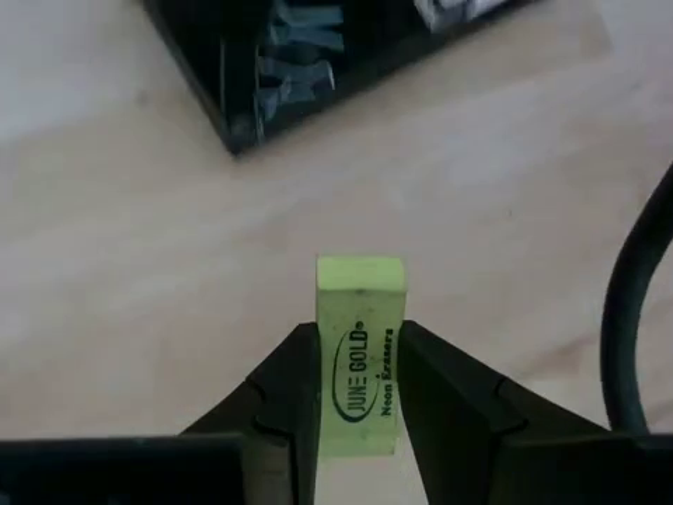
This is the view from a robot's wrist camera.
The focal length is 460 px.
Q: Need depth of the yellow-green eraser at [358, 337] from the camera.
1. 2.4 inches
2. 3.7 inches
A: 2.
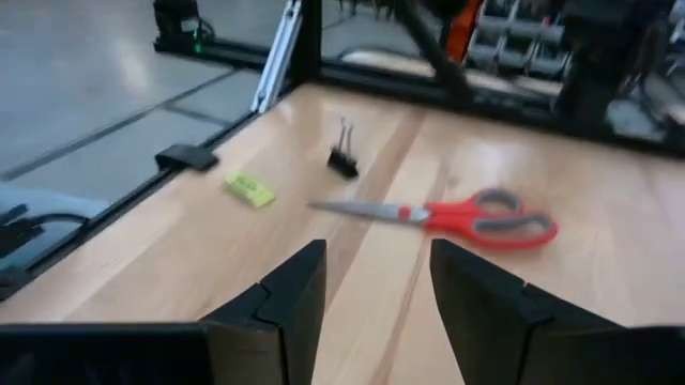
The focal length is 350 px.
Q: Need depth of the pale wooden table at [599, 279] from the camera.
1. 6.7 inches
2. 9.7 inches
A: 2.
